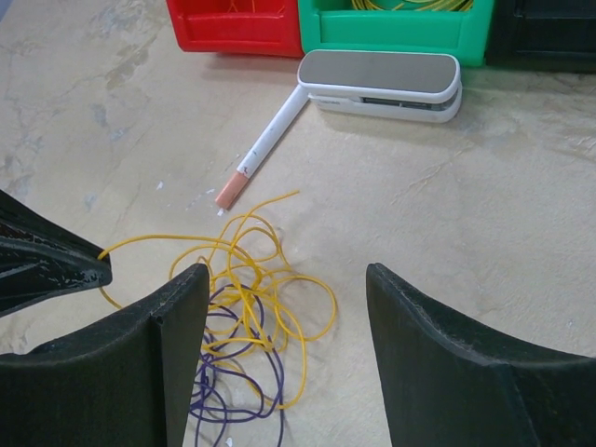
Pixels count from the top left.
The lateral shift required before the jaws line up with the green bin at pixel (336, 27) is 3 cm right.
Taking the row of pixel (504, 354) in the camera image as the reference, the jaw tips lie above it.
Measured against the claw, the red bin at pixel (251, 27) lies left.
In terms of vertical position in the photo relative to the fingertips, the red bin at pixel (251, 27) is further up.
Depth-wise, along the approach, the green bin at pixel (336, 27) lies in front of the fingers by 19 cm.
